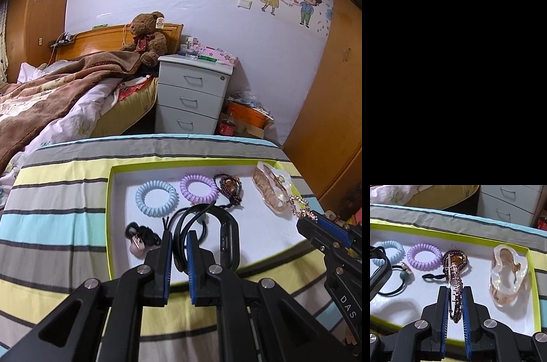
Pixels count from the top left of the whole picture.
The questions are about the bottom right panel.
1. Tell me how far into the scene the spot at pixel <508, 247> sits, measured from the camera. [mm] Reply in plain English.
Seen from the camera, the spot at pixel <508, 247> lies at a depth of 237 mm.
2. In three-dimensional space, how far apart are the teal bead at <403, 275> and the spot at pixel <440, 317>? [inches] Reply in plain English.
The teal bead at <403, 275> and the spot at pixel <440, 317> are 5.8 in apart.
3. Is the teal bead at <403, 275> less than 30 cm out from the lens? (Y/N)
Y
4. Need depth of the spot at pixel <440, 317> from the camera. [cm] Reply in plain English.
Measured from the camera, the spot at pixel <440, 317> is 8.8 cm away.
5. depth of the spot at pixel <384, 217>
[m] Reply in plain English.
The depth of the spot at pixel <384, 217> is 0.321 m.
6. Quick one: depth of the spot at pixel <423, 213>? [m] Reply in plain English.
From where the picture was taken, the spot at pixel <423, 213> is about 0.335 m away.
